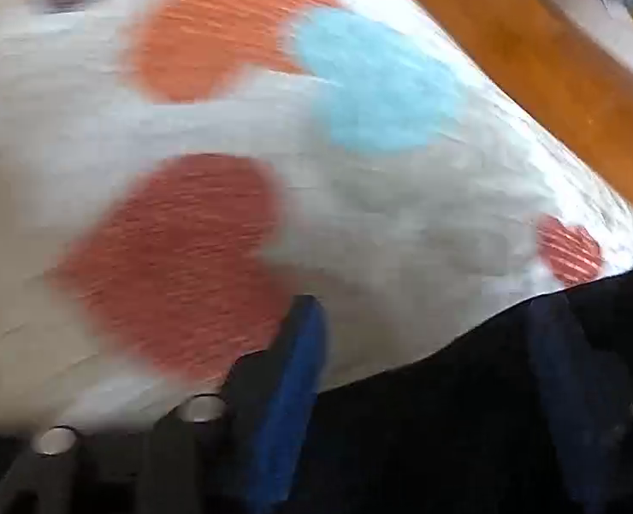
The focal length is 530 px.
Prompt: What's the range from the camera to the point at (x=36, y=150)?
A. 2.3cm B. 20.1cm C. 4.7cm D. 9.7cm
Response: B

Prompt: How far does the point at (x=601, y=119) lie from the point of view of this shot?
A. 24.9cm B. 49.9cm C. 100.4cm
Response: C

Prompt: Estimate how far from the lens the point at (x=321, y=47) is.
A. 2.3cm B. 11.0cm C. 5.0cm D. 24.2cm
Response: D

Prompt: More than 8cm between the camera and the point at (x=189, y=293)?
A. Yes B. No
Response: A

